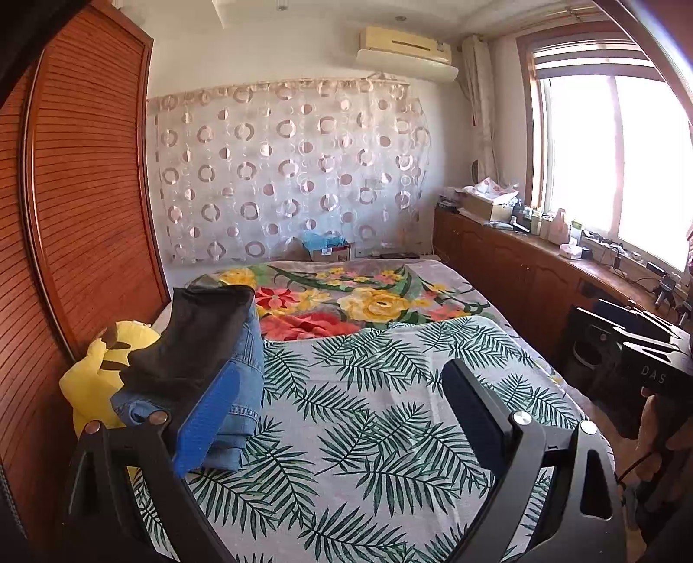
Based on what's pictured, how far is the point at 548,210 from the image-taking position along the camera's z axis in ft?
4.65

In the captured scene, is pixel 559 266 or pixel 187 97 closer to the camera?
pixel 559 266

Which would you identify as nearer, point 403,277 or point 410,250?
point 403,277

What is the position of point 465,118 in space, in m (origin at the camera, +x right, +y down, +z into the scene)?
(1.104, -1.529, 1.808)

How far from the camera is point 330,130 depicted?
5.704 feet

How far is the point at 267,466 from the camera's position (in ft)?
0.86

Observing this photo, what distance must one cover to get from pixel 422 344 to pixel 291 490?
13.25 inches

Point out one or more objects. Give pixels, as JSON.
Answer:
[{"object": "yellow plush toy", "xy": [93, 373]}]

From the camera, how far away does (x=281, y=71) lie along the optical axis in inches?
57.36

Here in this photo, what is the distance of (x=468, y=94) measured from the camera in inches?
64.26

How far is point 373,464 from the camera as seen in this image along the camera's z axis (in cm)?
26.7

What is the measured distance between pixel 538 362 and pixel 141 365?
2.087 feet

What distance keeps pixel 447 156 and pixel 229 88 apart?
1.85 meters

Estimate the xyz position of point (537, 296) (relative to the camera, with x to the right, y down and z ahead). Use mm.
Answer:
(1125, 22, 1233)

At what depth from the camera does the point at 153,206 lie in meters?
1.69

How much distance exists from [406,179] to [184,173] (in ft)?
5.75

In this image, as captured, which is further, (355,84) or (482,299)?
(355,84)

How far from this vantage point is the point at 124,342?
479mm
